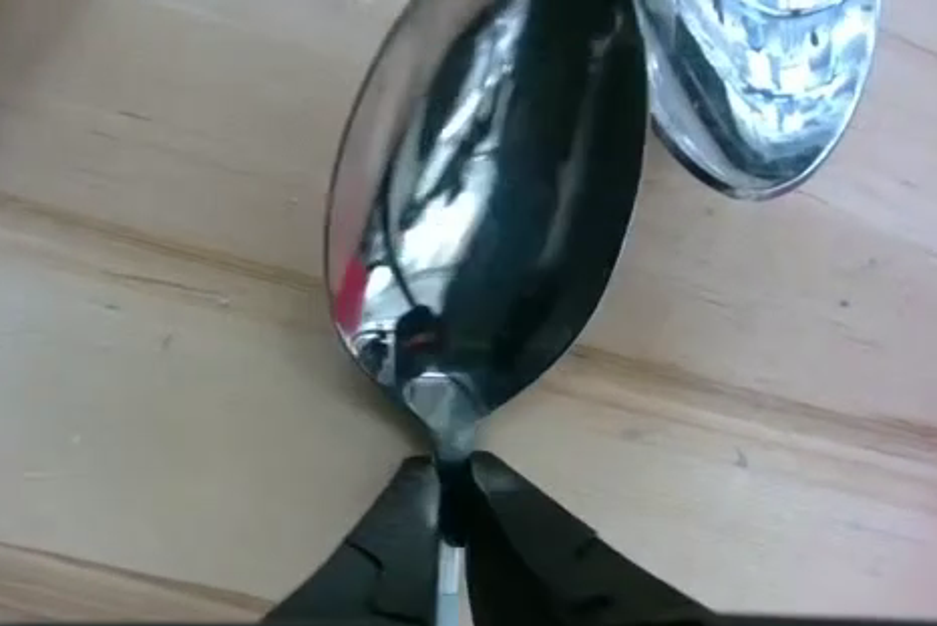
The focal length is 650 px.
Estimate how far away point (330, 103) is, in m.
0.094
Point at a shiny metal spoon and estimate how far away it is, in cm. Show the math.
Location: (483, 198)
Edges: (332, 187), (612, 268)
Apparent size = sqrt((612 - 332)^2 + (268 - 187)^2) = 291 px
Actual size ≈ 4.2 cm
Distance from the camera = focal length * actual size / apparent size = 650 * 4.2 / 291 = 9.4 cm
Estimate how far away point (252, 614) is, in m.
0.114
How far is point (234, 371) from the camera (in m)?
0.103
